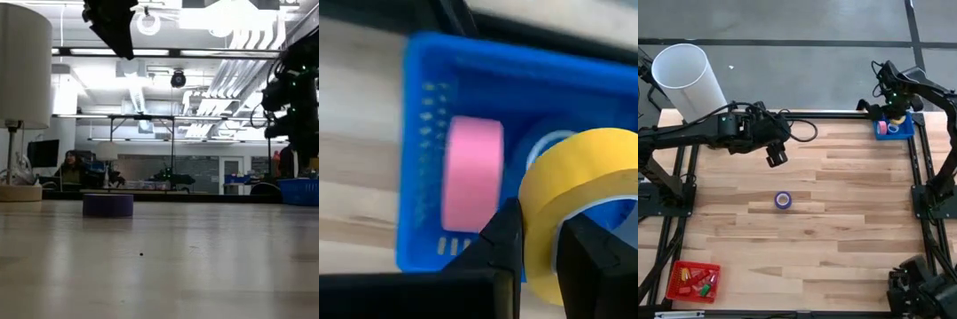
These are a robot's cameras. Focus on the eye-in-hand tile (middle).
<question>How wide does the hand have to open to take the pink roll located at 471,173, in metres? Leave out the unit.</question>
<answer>0.026</answer>
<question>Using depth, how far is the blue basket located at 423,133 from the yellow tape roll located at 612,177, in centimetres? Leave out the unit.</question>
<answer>8.7</answer>
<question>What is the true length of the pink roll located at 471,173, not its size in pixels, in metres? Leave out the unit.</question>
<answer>0.055</answer>
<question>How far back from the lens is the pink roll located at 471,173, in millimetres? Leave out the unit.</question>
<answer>128</answer>
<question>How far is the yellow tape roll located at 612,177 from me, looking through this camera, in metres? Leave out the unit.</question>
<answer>0.078</answer>
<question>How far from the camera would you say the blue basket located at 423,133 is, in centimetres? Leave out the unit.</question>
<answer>13.0</answer>
